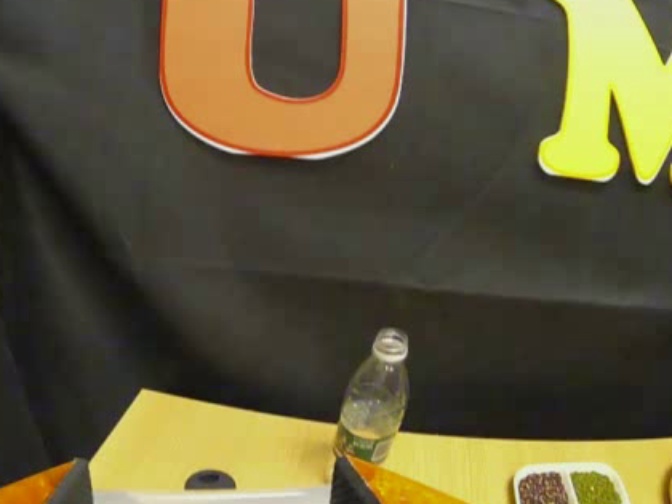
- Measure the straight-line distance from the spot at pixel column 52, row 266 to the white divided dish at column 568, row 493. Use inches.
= 27.1
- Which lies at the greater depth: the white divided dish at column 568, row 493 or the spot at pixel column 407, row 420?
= spot at pixel column 407, row 420
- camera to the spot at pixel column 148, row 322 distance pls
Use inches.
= 23.3
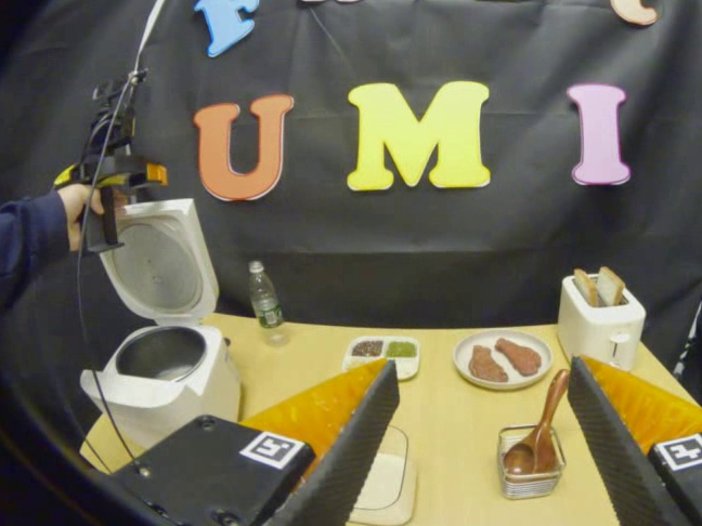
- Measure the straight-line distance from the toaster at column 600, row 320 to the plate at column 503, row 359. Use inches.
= 9.2
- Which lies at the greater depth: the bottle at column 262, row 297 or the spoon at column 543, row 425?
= bottle
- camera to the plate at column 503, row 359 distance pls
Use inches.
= 25.3
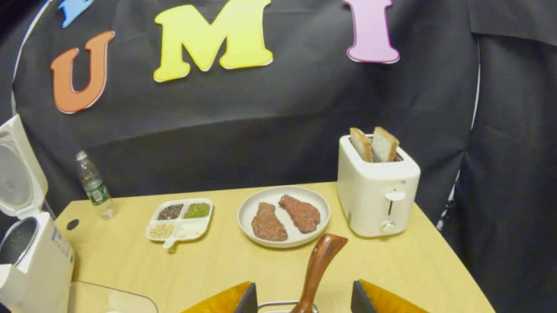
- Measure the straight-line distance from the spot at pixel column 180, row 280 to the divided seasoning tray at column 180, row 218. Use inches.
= 7.6
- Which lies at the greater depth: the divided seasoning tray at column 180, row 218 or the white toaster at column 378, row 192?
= divided seasoning tray
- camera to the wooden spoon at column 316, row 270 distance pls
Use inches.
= 8.3
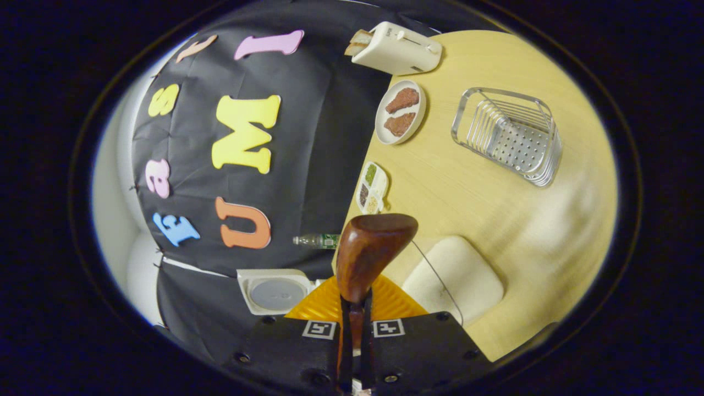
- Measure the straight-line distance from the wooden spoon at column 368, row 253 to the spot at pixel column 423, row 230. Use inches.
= 11.1
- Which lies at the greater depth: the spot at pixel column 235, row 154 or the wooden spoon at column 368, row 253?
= spot at pixel column 235, row 154
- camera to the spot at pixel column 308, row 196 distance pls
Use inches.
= 29.3
